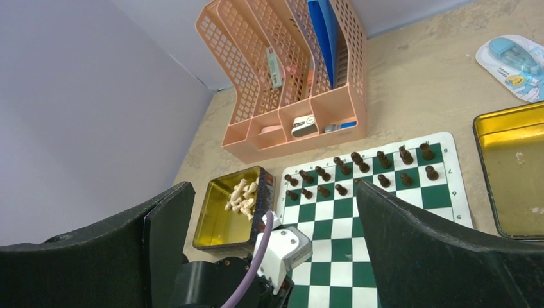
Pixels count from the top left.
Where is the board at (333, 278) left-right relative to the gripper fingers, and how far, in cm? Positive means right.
9.0
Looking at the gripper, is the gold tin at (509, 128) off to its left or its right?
right
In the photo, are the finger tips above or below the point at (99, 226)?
above
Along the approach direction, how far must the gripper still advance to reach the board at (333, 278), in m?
0.044
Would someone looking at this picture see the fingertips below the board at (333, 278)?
no
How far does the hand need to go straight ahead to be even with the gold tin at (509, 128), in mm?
188
